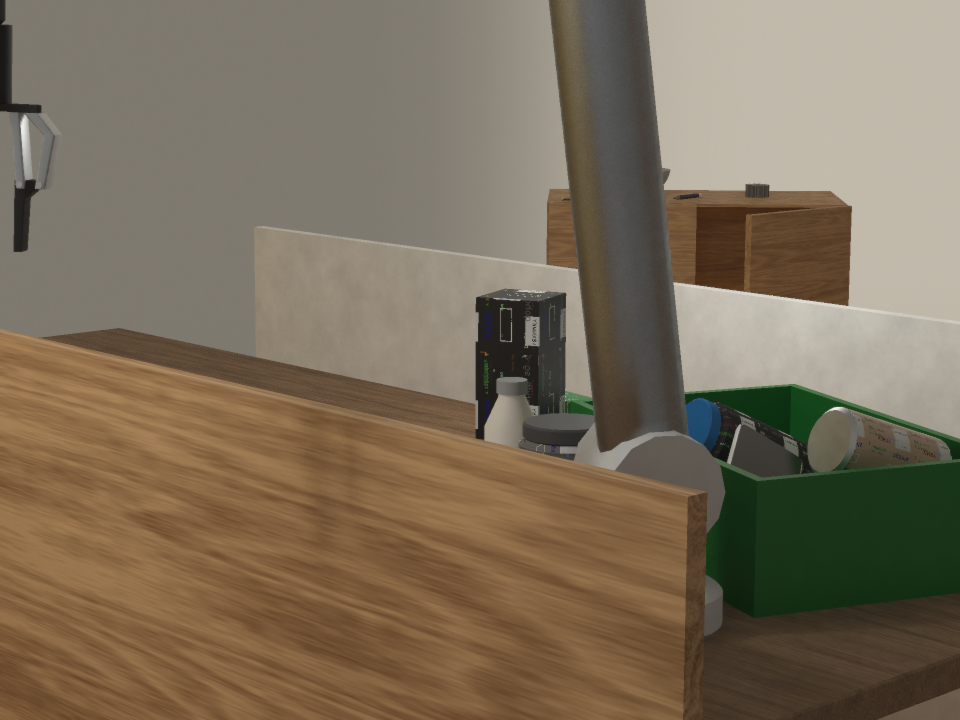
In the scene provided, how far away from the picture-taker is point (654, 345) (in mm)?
1682

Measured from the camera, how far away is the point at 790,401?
219.2 centimetres

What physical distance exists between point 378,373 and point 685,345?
2.150 feet

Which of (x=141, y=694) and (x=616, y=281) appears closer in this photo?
(x=616, y=281)

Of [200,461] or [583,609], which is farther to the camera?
[200,461]

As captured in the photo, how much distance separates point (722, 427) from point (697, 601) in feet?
2.03

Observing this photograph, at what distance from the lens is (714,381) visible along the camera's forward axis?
2.77 metres

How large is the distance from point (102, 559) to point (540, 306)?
1.669 feet

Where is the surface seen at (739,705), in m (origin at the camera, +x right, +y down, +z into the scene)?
(0.194, 0.259, 1.560)

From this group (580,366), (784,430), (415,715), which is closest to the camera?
(415,715)

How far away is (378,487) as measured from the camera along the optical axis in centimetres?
165.7

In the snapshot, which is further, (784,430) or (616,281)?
(784,430)

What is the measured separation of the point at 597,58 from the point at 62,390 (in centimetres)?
66.6

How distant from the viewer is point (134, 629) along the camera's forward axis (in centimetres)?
195.0

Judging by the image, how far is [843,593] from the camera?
1810mm

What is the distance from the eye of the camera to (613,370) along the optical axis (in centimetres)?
168.9

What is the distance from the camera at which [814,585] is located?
1.80 meters

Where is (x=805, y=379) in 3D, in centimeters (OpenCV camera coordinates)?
(41.5, 2.5, 265.5)

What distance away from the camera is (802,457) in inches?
81.76

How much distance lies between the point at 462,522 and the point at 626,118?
0.34 meters

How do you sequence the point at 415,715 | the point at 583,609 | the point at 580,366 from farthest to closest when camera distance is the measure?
the point at 580,366
the point at 415,715
the point at 583,609

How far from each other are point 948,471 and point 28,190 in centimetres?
82.7

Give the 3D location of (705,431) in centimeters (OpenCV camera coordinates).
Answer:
(22.0, 7.0, 202.9)
